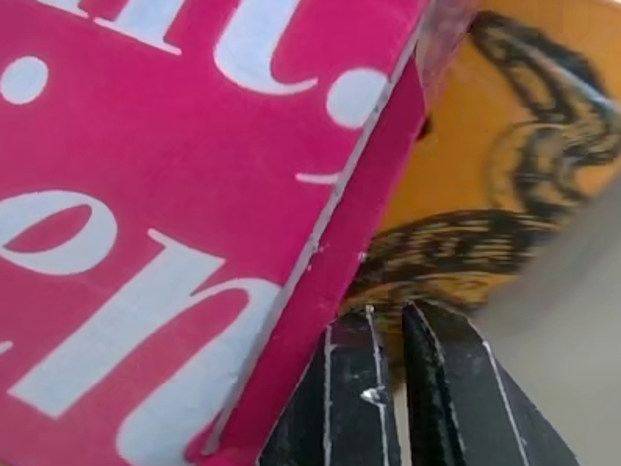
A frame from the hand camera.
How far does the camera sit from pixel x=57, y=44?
Roughly 10.4 cm.
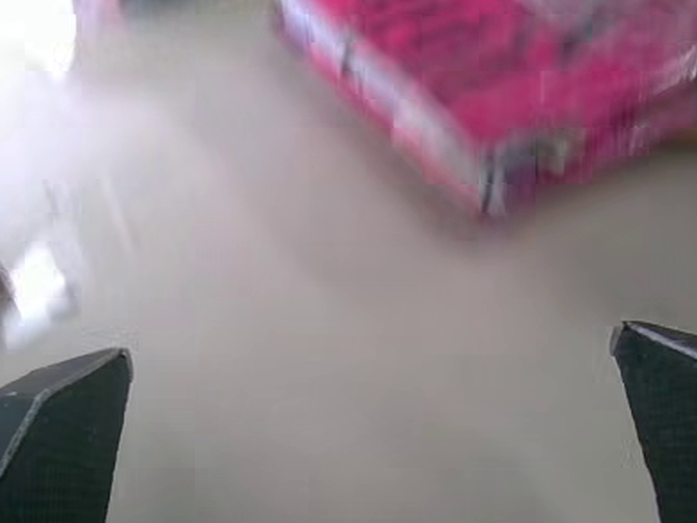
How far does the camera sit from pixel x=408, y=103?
Roughly 18.7 cm.
